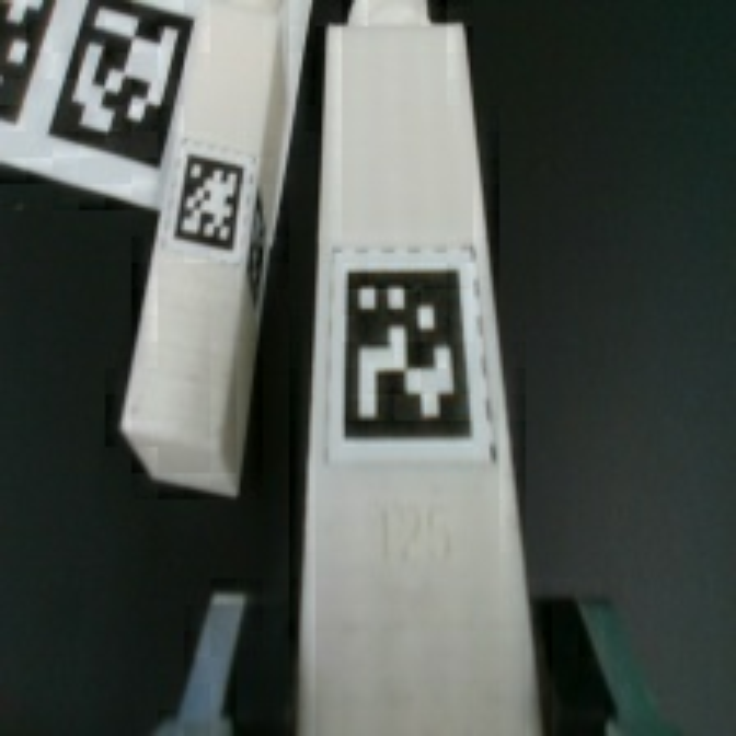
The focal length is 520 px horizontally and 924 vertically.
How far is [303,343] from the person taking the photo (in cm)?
19.7

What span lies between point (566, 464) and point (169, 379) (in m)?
0.139

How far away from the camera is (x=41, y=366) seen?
0.189 metres

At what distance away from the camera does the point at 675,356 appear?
20.7 centimetres

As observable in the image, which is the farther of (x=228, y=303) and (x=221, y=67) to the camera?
(x=221, y=67)

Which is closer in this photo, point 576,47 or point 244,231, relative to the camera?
point 244,231

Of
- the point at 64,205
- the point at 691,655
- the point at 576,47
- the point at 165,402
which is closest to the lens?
the point at 165,402

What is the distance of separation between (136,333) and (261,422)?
51 mm

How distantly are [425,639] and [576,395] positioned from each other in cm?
14.7

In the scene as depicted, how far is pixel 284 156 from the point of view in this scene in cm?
21.4

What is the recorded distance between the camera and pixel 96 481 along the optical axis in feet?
0.590

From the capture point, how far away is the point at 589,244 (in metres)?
0.217

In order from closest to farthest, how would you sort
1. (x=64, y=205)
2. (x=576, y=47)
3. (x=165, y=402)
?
(x=165, y=402) → (x=64, y=205) → (x=576, y=47)

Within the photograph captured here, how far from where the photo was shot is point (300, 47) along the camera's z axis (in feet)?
0.754

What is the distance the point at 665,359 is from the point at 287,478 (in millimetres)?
149

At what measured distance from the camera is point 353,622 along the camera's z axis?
0.237 ft

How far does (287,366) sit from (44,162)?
111 mm

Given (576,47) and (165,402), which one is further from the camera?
(576,47)

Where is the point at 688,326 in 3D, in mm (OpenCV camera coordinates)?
(127, -8, 210)

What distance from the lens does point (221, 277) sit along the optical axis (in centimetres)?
16.7

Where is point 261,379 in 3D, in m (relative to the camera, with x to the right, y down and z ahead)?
(-0.042, 0.004, 0.192)

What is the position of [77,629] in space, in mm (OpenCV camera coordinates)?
(-96, 49, 168)

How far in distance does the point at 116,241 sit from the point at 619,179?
0.208 metres
